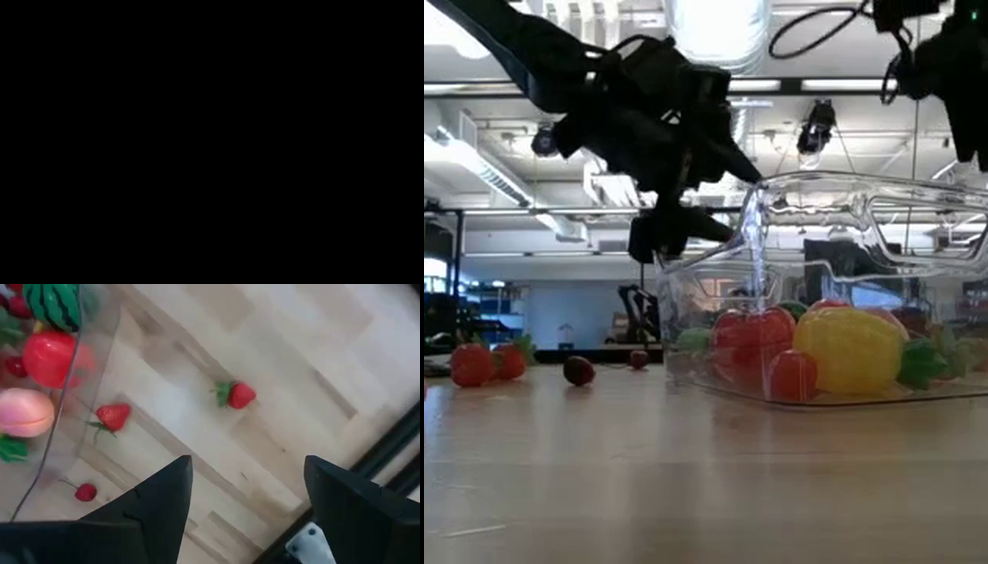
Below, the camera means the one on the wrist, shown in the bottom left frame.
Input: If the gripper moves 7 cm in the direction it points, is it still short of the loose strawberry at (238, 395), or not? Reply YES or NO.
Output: YES
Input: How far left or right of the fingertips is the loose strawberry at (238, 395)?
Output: Left: 0.3 cm
